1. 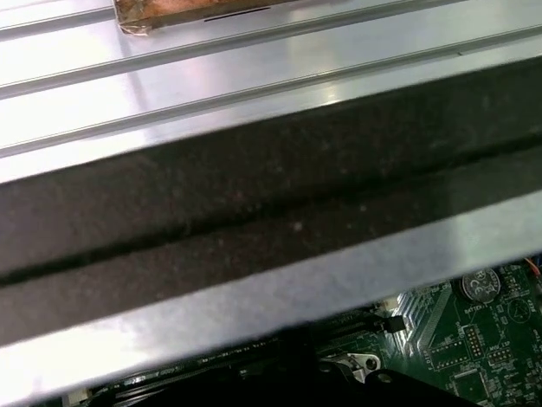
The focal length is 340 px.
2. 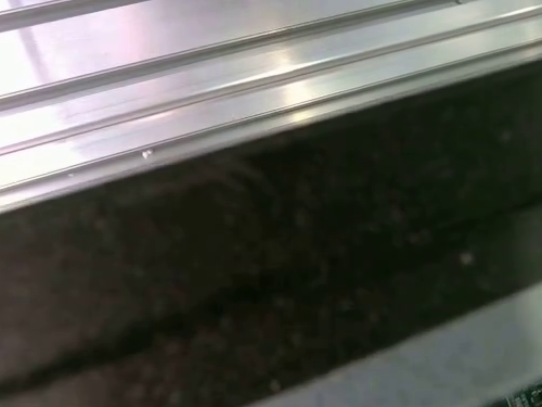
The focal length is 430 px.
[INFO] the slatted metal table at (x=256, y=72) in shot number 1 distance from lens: 22.2 centimetres
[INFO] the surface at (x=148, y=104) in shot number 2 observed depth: 20.1 centimetres
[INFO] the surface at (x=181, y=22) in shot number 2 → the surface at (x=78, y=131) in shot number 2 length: 7.3 centimetres
